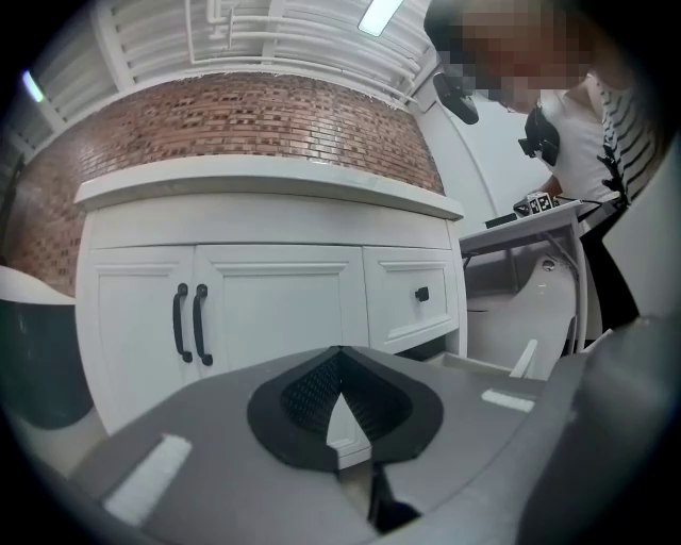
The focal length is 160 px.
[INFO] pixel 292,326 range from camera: 24.1 cm.
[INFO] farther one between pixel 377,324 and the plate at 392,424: No plate in this image.
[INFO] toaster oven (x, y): No toaster oven in this image.
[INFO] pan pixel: No pan in this image.
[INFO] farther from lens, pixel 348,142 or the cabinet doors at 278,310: Pixel 348,142.
